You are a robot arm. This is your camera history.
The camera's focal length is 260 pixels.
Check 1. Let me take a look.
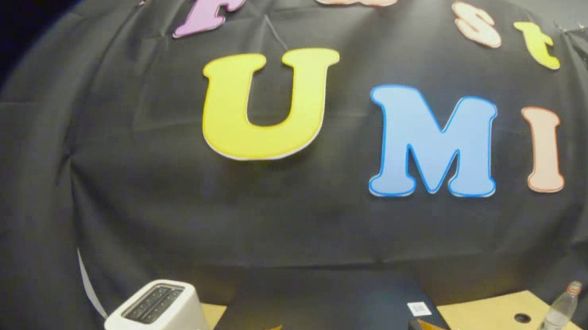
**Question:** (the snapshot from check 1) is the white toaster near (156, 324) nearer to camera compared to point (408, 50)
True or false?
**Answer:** True

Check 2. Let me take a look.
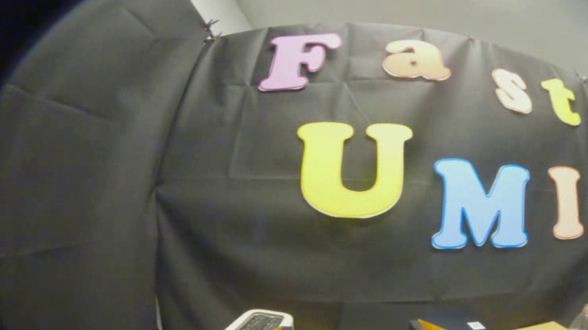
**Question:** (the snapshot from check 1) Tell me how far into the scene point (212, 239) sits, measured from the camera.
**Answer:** 62.9 centimetres

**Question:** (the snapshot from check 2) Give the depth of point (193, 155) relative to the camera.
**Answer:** 86.0 centimetres

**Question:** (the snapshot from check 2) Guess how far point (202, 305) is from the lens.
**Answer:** 71.2 centimetres

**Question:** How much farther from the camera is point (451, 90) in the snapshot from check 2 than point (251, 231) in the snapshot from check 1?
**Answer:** 14.1 centimetres

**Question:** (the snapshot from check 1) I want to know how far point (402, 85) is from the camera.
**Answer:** 57.6 centimetres

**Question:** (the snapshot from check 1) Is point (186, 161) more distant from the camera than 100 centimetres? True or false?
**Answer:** False

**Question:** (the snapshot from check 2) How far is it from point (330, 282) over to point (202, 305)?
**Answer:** 46.4 centimetres

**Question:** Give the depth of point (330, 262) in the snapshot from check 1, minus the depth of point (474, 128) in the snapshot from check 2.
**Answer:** -10.1 centimetres

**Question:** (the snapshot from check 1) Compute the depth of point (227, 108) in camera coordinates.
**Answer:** 61.7 centimetres

